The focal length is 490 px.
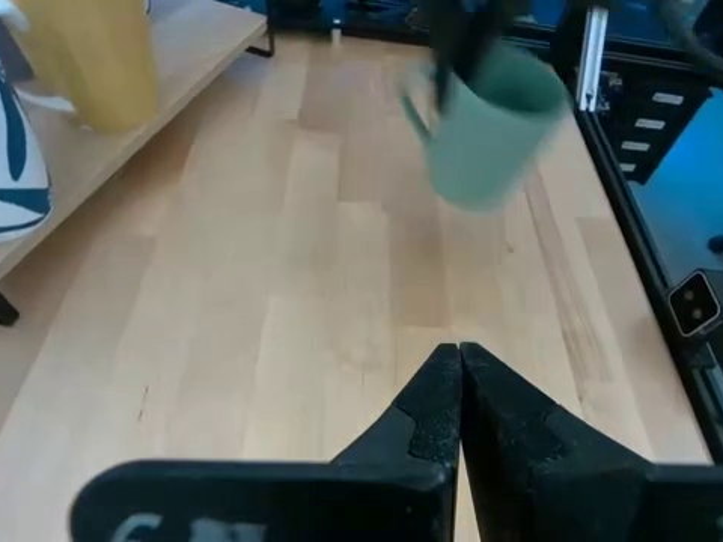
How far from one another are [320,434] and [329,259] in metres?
0.149

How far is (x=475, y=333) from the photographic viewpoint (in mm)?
383

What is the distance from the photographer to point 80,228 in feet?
1.363

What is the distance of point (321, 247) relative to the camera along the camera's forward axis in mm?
424

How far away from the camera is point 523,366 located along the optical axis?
36.8 cm

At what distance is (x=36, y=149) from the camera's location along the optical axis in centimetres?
32.9

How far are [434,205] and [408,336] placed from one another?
15.0 cm

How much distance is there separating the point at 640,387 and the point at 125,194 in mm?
458

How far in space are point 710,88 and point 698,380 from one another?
0.541 meters

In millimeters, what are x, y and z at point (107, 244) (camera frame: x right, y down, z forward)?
(-200, -21, 408)

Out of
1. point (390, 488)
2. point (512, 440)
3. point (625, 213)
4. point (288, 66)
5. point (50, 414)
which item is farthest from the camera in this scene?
point (288, 66)

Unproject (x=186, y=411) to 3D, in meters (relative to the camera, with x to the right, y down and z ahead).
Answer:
(-0.114, 0.092, 0.330)

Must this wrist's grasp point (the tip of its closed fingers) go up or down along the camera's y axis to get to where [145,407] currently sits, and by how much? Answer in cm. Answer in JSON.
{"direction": "down", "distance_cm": 6.9}

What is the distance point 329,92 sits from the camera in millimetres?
566

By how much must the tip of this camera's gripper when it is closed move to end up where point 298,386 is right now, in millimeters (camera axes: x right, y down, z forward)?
(-64, 60, 238)

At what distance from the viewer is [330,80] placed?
0.581 meters

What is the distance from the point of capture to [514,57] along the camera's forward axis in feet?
0.961

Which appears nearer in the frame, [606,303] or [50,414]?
[50,414]

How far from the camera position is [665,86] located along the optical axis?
0.676m

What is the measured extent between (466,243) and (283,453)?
0.239m

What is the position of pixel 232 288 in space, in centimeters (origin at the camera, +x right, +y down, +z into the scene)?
(-9.9, 1.4, 39.1)

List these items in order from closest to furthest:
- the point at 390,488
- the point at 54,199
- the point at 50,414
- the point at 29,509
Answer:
1. the point at 390,488
2. the point at 29,509
3. the point at 50,414
4. the point at 54,199

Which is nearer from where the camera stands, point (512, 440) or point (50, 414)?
point (512, 440)

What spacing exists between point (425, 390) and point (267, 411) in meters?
0.275

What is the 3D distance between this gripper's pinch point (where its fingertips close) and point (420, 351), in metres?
0.266

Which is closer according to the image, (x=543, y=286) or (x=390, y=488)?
(x=390, y=488)

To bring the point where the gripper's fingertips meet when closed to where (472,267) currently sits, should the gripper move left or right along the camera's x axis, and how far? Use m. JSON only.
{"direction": "right", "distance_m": 0.077}
